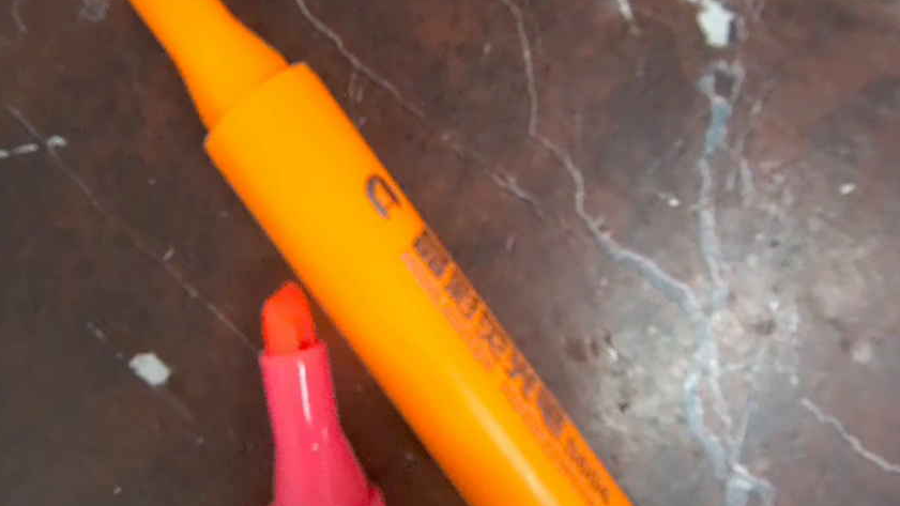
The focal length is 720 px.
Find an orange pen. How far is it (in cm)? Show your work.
Position in the image: (331, 208)
Edges: (388, 395), (494, 317)
Size in pixels = √((494 − 388)² + (395 − 317)²) = 132 px
Actual size ≈ 1.5 cm
Distance from the camera = focal length × actual size ÷ size in pixels = 720 × 1.5 ÷ 132 = 8.2 cm
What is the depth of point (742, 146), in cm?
8.7
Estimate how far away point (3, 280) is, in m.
0.095
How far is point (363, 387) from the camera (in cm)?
9.4
